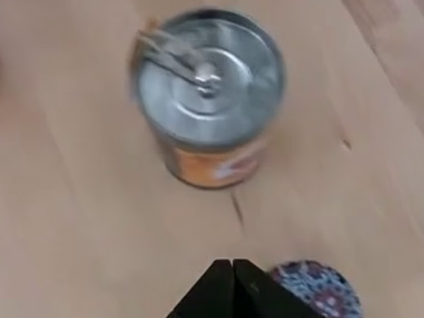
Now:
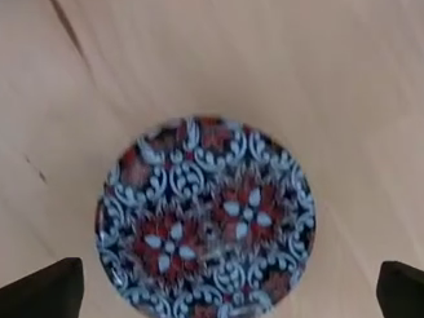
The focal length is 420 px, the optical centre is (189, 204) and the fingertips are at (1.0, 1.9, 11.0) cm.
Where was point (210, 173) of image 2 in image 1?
[310, 286]
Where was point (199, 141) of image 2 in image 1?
[307, 271]
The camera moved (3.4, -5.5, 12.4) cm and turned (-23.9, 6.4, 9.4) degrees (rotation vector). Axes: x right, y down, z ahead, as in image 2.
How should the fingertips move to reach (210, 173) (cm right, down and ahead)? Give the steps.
In image 1: (310, 286)
Lens distortion: small
With the camera's turn undone = (310, 286) rotated by (23.9, -6.4, -9.4) degrees = (259, 92)
Disparity in y = 92 - 173 = -81 px
Pixels from centre = 92 - 204 = -112 px
Depth = (focal length · move down - pixels from centre · move ahead) / disparity = (420 · (-5.5) - (-112) · 12.4) / (-81) = (-2310 - (-1388.8)) / (-81) = -921.2 / (-81) = 11.4 cm
Right of the camera = (x - centre x) · depth / focal length = (210 - 189) · 11.4 / 420 = 0.6 cm
Down from the camera = (y - centre y) · depth / focal length = (173 - 204) · 11.4 / 420 = -0.8 cm
Offset = (right, down, depth) - fingertips = (0.6, -0.8, 11.4) - (1.0, 1.9, 11.0) = (-0.4, -2.7, 0.4) cm
Between the fingers? no
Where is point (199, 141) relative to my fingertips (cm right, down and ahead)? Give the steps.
In image 1: (307, 271)
Lens distortion: small
With the camera's turn undone = (307, 271) rotated by (23.9, -6.4, -9.4) degrees = (255, 77)
Disparity in y = 77 - 141 = -64 px
Pixels from centre = 77 - 204 = -127 px
Depth = (focal length · move down - pixels from centre · move ahead) / disparity = (420 · (-5.5) - (-127) · 12.4) / (-64) = (-2310 - (-1574.8)) / (-64) = -735.2 / (-64) = 11.5 cm
Right of the camera = (x - centre x) · depth / focal length = (199 - 189) · 11.5 / 420 = 0.3 cm
Down from the camera = (y - centre y) · depth / focal length = (141 - 204) · 11.5 / 420 = -1.7 cm
Offset = (right, down, depth) - fingertips = (0.3, -1.7, 11.5) - (1.0, 1.9, 11.0) = (-0.7, -3.6, 0.5) cm
Between the fingers? no
